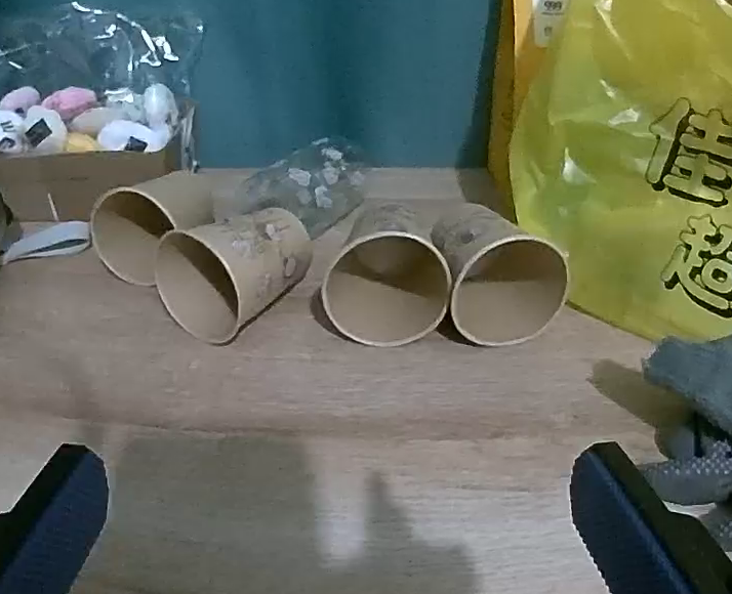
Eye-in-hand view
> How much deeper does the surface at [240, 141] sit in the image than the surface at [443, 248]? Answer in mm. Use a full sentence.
The front-to-back separation from the surface at [443, 248] back to the surface at [240, 141] is 234 millimetres.
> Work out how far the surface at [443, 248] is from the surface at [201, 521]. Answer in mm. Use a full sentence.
The distance from the surface at [443, 248] to the surface at [201, 521] is 205 millimetres.
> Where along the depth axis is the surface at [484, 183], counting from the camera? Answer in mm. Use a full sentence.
The distance from the camera to the surface at [484, 183] is 561 millimetres.
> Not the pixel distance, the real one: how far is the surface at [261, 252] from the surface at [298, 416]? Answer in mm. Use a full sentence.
The surface at [261, 252] and the surface at [298, 416] are 101 millimetres apart.
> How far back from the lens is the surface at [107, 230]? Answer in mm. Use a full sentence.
The depth of the surface at [107, 230] is 421 millimetres.
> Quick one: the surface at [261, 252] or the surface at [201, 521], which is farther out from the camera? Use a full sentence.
Of the surface at [201, 521] and the surface at [261, 252], the more distant from the viewpoint is the surface at [261, 252].
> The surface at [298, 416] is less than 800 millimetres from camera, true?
Yes.
